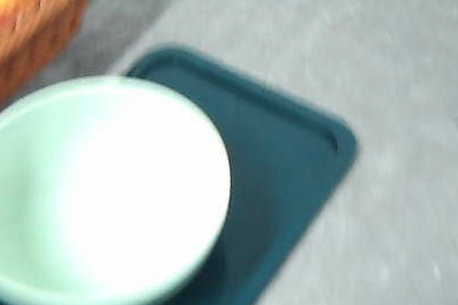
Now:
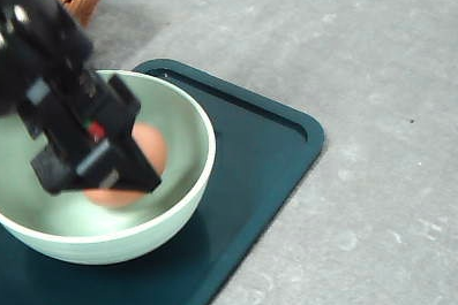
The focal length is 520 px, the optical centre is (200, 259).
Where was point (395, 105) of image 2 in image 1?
[439, 101]
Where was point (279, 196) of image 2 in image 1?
[303, 219]
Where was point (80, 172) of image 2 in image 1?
moved
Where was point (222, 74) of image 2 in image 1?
[240, 62]
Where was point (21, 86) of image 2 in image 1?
moved
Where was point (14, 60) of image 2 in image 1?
moved
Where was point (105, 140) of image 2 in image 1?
moved
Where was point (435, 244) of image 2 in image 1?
out of view
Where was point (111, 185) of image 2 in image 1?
moved
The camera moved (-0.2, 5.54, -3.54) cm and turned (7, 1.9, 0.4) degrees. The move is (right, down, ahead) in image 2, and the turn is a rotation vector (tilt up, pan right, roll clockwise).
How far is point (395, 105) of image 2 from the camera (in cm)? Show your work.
In image 1: (439, 101)
Lens distortion: small
Corrected for the turn = (439, 101) rotated by (-7, -1.9, -0.4) degrees = (411, 168)
Parallax in y = 168 − 105 = 63 px
Pixels from centre = 168 − 259 = -91 px
Depth = (focal length × move down − pixels from centre × move ahead) ÷ parallax = (520 × 5.54 − (-91) × (-3.54)) ÷ 63 = (2880.8 − 322.14) ÷ 63 = 2558.66 ÷ 63 = 40.6 cm
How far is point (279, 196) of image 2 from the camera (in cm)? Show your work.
In image 1: (303, 219)
Lens distortion: small
Corrected for the turn = (303, 219) rotated by (-7, -1.9, -0.4) degrees = (285, 282)
Parallax in y = 282 − 196 = 86 px
Pixels from centre = 282 − 259 = 23 px
Depth = (focal length × move down − pixels from centre × move ahead) ÷ parallax = (520 × 5.54 − 23 × (-3.54)) ÷ 86 = (2880.8 − (-81.42)) ÷ 86 = 2962.22 ÷ 86 = 34.4 cm
